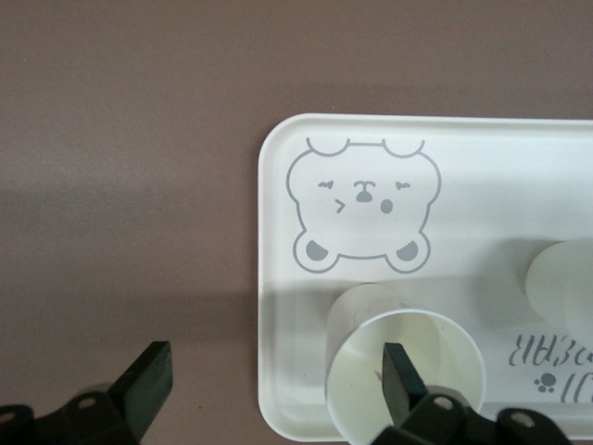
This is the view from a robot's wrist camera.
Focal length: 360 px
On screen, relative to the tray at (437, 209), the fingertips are lower.
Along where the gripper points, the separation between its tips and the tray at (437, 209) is 3.3 in.
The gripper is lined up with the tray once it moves 4.1 in to the right and 2.6 in up.
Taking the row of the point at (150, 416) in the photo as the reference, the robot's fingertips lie above it.
